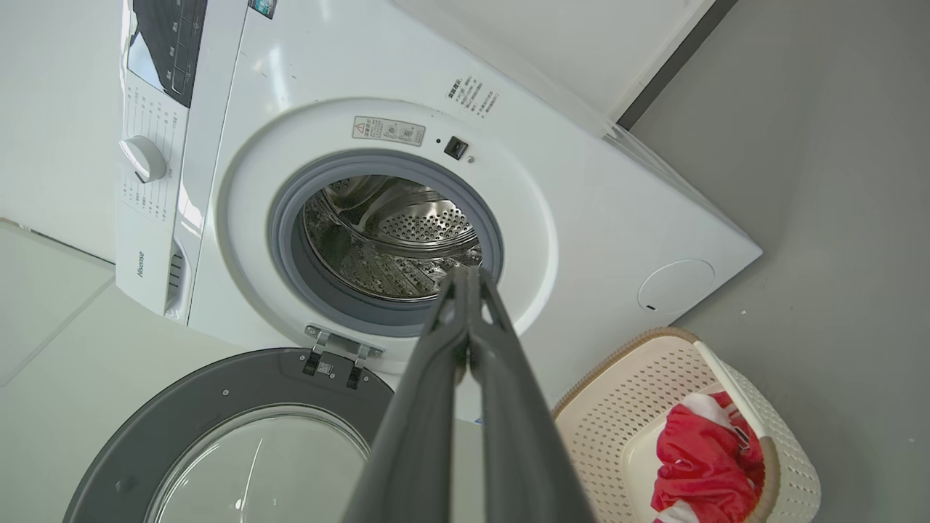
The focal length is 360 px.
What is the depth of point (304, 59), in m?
0.36
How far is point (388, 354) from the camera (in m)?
0.67
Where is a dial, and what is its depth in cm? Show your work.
Location: (143, 158)
Opposite edges: (133, 137), (158, 178)
Size in pixels = √((158 − 133)² + (178 − 137)²) = 48 px
Physical size ≈ 5.3 cm
Depth = focal length × physical size ÷ size in pixels = 360 × 5.3 ÷ 48 = 39.8 cm
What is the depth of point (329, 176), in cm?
44.8
